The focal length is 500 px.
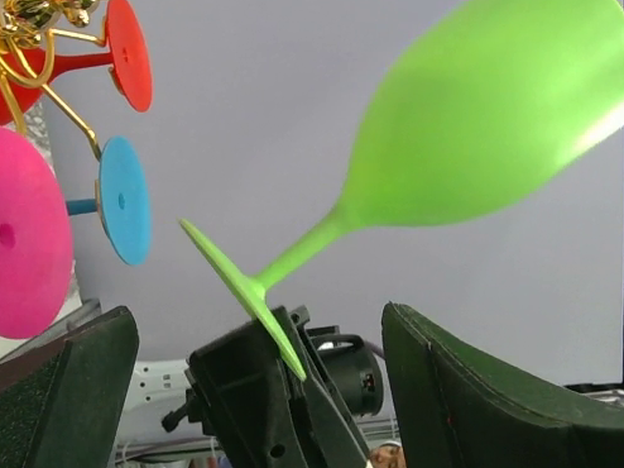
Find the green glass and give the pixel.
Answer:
(479, 118)

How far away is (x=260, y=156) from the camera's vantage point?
843 millimetres

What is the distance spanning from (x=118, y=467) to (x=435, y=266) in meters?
0.686

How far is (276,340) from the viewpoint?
7.92 inches

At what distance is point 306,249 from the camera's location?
7.46 inches

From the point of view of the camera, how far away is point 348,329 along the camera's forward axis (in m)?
0.885

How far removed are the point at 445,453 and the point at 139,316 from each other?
2.849 ft

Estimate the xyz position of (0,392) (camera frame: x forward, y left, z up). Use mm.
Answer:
(77, 51, -26)

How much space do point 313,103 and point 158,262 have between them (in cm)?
38.7

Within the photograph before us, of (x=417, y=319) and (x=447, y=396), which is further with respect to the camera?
(x=417, y=319)

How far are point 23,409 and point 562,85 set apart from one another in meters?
0.187

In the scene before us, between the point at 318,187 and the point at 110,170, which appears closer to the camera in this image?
the point at 110,170

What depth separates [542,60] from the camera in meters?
0.175

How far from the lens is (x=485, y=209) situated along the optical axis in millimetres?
192

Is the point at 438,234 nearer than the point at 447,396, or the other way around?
the point at 447,396

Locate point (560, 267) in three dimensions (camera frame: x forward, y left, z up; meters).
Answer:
(0.862, -0.420, -0.058)

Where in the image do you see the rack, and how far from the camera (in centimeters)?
(24, 17), 20.9 centimeters

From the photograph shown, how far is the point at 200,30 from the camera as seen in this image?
815 millimetres

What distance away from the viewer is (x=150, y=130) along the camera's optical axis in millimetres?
836
